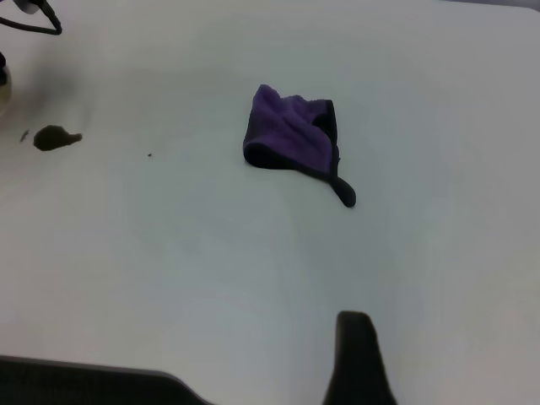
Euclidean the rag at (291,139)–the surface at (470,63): 0.293 meters
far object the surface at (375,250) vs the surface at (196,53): the surface at (196,53)
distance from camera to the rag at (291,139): 0.622 meters
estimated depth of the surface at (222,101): 0.673 meters
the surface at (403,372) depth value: 0.468 meters
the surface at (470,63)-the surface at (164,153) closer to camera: the surface at (164,153)
